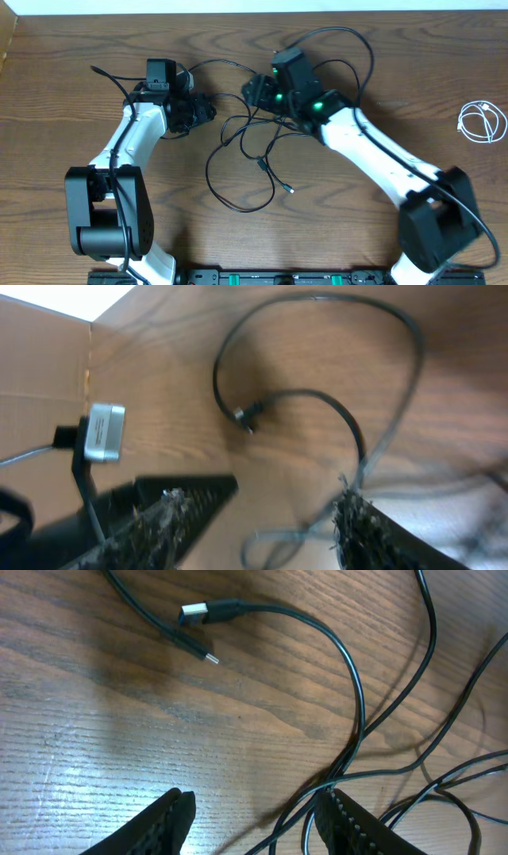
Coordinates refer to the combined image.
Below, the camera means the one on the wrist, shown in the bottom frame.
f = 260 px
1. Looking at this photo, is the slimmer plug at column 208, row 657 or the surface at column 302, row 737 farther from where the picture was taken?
surface at column 302, row 737
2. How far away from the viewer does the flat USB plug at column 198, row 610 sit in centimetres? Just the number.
12.6
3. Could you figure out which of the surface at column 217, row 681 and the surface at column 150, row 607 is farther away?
surface at column 217, row 681
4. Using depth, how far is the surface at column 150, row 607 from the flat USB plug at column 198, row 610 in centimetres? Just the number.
2.5
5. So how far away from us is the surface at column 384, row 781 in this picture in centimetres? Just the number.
22.3
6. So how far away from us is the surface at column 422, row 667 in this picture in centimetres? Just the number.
21.4
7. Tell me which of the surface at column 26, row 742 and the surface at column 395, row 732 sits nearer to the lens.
surface at column 26, row 742
